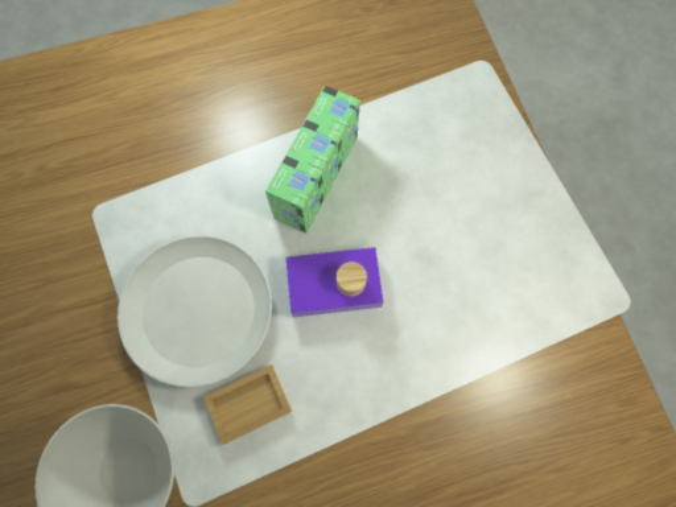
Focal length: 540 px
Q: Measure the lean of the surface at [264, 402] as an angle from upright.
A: 90°
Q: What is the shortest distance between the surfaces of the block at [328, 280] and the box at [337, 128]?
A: 0.040 metres
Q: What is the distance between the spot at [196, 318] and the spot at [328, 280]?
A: 0.185 metres
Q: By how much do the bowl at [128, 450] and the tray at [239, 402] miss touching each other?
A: 0.059 metres
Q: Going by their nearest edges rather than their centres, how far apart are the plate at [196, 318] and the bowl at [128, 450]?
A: 0.052 metres
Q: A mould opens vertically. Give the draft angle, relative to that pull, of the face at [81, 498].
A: 34°
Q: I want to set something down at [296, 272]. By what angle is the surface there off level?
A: 0°
